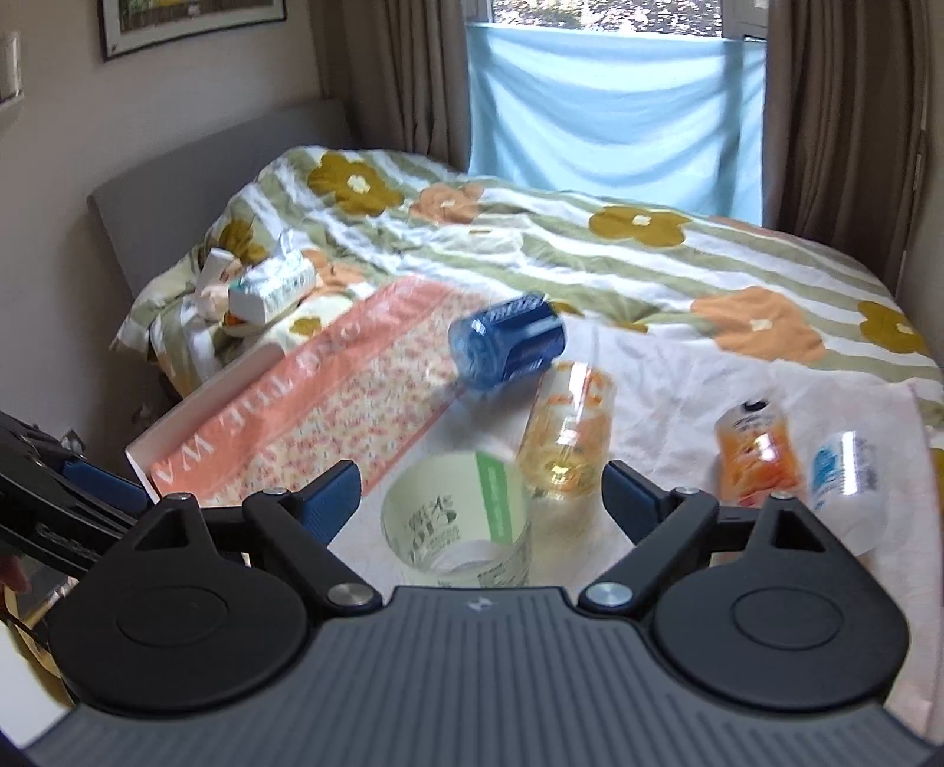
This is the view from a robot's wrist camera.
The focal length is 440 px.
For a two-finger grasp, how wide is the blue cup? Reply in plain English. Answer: roughly 6.4 cm
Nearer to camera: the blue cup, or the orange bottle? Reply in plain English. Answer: Should be the orange bottle.
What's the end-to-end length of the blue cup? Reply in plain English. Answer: It's 10.0 cm long.
